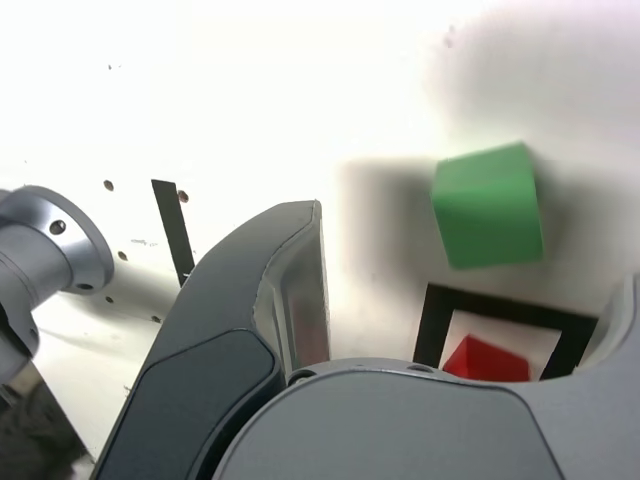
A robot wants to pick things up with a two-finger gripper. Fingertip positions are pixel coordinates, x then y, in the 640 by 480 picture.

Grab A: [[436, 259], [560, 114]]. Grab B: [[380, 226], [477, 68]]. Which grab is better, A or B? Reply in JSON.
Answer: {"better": "A", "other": "slips"}

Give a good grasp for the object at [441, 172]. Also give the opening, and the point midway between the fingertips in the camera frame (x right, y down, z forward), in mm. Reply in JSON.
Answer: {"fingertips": [[422, 208], [560, 183]], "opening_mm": 62, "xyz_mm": [81, -21, 186]}

